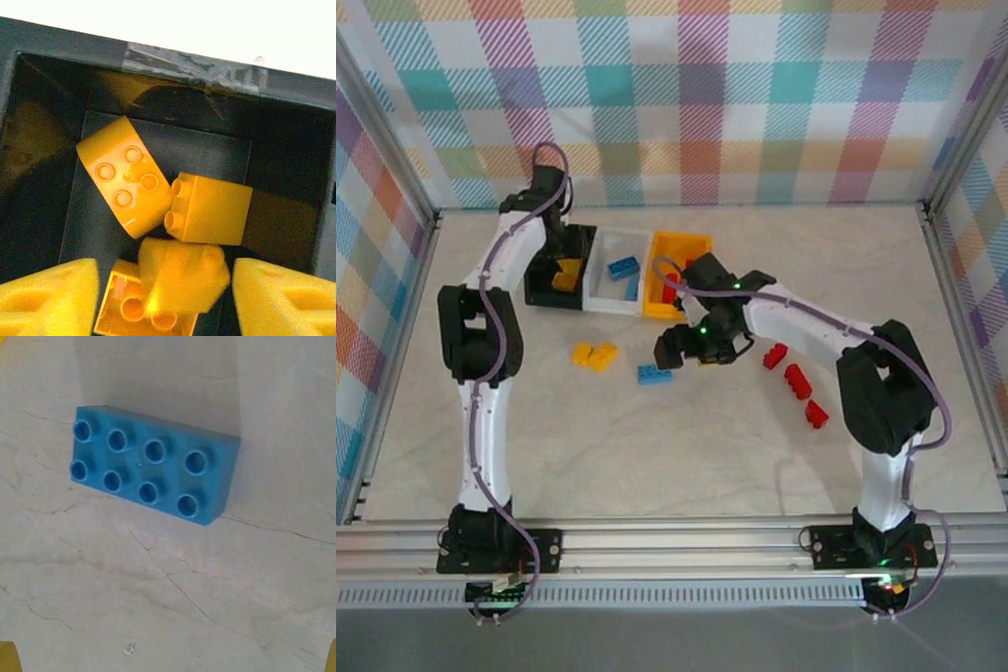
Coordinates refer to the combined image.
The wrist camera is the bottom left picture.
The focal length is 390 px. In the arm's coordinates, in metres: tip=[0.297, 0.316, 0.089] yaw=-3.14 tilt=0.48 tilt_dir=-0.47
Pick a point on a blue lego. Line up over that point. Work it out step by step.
Blue lego: pixel (155, 465)
Going straight down, the gripper lands at: (249, 557)
Offset right in the image ≈ -0.032 m
Offset up in the image ≈ 0.039 m
Image right, in the arm's axes = (cos(yaw), sin(yaw)) = (cos(-3.14), sin(-3.14)) = (-1.000, -0.002)
Image up, in the arm's axes = (-sin(yaw), cos(yaw)) = (0.002, -1.000)
Move = offset right × image right + offset up × image up = -0.032 × (-1.000, -0.002) + 0.039 × (0.002, -1.000) = (0.032, -0.039) m
Target = tip + move = (0.297, 0.316) + (0.032, -0.039) = (0.329, 0.277) m
Distance to move = √(0.032² + (-0.039)²) = 0.050 m
Lined up to begin with (within 0.02 m)? 0.050 ≥ 0.02, so no
